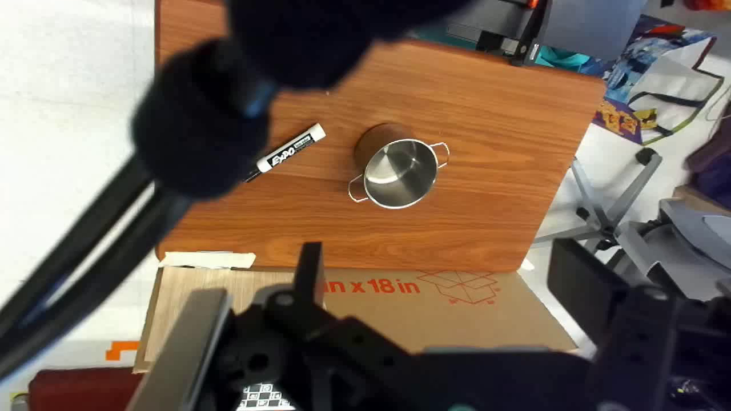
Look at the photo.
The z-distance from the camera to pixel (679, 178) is 1.812 m.
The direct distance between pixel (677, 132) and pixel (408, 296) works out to 1.562 m.
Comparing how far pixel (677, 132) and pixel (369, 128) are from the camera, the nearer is pixel (369, 128).
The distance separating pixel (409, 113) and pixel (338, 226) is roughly 0.190 m.
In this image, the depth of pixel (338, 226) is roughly 0.609 m.
